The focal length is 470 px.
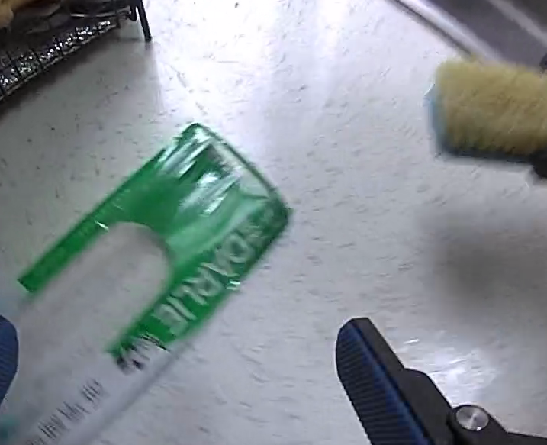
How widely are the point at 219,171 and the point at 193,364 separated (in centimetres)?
8.2

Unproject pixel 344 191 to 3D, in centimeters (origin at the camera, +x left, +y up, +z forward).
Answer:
(-3.3, 1.4, 20.9)

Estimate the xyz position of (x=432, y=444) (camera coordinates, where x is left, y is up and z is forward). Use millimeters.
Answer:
(-31, -40, 75)

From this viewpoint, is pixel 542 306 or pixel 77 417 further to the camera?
pixel 542 306

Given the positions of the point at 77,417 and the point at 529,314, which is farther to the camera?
the point at 529,314

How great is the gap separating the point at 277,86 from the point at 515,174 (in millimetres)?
136

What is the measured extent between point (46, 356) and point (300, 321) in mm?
100

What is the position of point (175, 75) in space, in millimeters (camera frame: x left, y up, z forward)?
(49, 76, 227)

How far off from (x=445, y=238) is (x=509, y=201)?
0.05m

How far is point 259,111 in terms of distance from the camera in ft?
0.73

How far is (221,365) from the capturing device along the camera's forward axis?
17.2cm

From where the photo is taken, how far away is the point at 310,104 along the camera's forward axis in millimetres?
227

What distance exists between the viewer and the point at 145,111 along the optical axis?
216 millimetres

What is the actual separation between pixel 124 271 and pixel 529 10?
0.67m

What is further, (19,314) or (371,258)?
(371,258)

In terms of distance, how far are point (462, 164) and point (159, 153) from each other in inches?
5.89

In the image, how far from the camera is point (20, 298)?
16.4 cm

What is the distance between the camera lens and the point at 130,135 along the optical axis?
20.9 centimetres

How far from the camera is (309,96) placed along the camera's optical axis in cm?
22.9

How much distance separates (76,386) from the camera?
153 mm

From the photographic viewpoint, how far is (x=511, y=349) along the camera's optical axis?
184 mm
